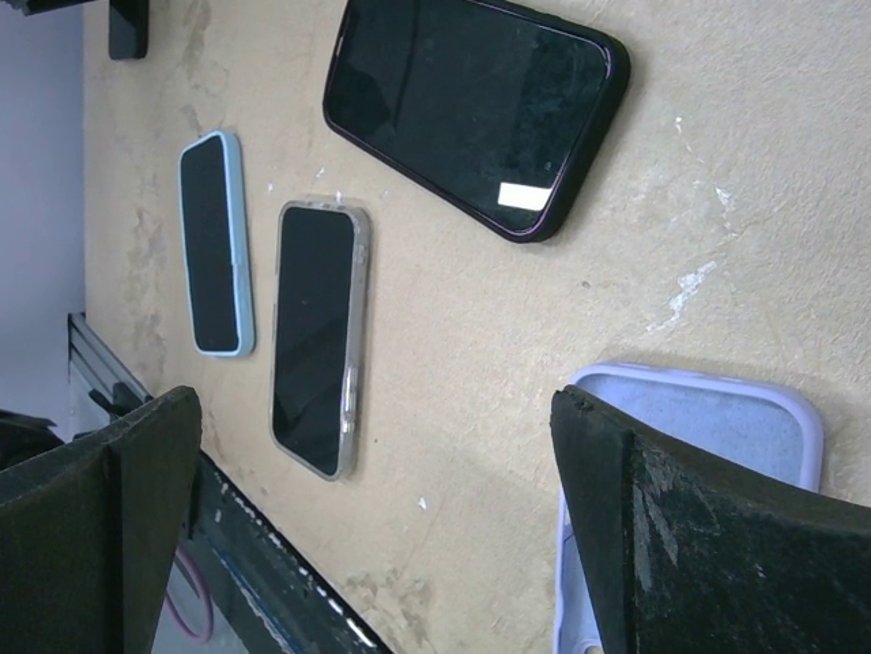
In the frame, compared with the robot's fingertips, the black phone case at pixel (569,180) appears higher.
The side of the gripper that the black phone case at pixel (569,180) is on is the right.
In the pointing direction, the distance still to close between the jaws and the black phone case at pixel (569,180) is 9 cm.
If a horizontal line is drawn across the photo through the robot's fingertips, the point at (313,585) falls below it.
